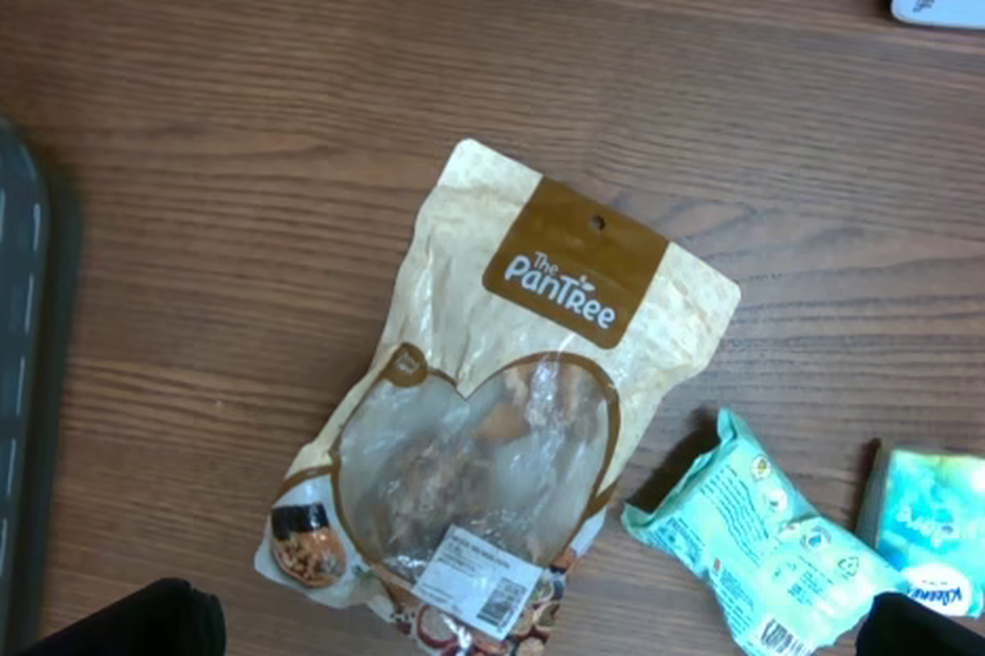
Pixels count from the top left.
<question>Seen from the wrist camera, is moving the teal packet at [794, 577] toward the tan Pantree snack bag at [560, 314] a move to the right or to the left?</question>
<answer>left</answer>
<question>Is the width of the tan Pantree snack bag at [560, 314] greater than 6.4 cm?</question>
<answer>Yes</answer>
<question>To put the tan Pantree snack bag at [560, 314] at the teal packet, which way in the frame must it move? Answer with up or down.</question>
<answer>down</answer>
